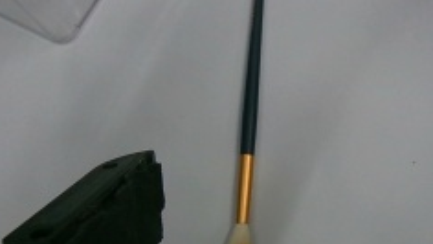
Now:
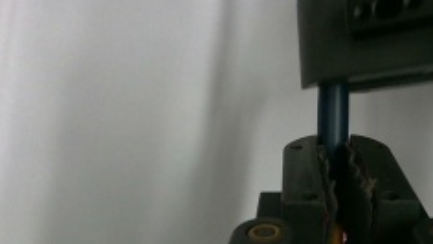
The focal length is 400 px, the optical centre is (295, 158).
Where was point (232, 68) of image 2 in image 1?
[349, 64]
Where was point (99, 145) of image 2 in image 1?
[225, 90]
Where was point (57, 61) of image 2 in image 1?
[215, 17]
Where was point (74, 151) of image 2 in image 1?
[202, 88]
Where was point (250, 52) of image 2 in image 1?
[367, 56]
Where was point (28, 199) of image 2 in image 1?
[150, 114]
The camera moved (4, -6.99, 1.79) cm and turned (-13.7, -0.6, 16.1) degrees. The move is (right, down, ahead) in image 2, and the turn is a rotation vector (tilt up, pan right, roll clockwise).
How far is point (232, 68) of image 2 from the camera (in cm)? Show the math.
Match in image 1: (349, 64)
Lens distortion: small
Without the rotation = (349, 64) rotated by (13.7, 0.6, -16.1) degrees = (313, -58)
Disparity in y = -58 − 68 = -126 px
Pixels from centre = -58 − 158 = -216 px
Depth = (focal length × move down − pixels from centre × move ahead) / disparity = (400 × (-6.99) − (-216) × 1.79) / (-126) = (-2796 − (-386.64)) / (-126) = -2409.36 / (-126) = 19.1 cm
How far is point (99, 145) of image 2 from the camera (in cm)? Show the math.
Match in image 1: (225, 90)
Lens distortion: small
Without the rotation = (225, 90) rotated by (13.7, 0.6, -16.1) degrees = (194, 11)
Disparity in y = 11 − 145 = -134 px
Pixels from centre = 11 − 158 = -147 px
Depth = (focal length × move down − pixels from centre × move ahead) / disparity = (400 × (-6.99) − (-147) × 1.79) / (-134) = (-2796 − (-263.13)) / (-134) = -2532.87 / (-134) = 18.9 cm
